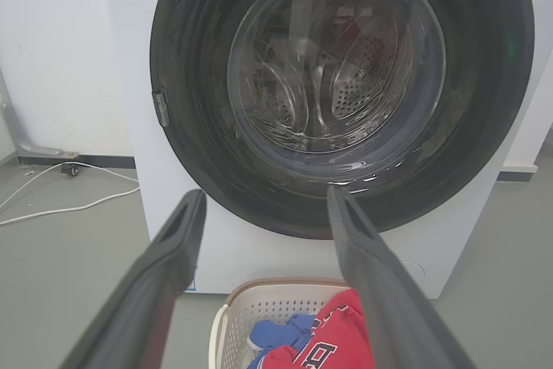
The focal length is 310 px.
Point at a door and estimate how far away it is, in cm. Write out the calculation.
Location: (471, 116)
Edge pixels: (153, 99), (521, 99)
Apparent size = 521 - 153 = 368 px
Physical size: about 49.5 cm
Distance = focal length * physical size / apparent size = 310 * 49.5 / 368 = 41.7 cm
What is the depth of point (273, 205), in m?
0.506
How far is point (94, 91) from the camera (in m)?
1.039
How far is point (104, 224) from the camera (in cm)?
90.8
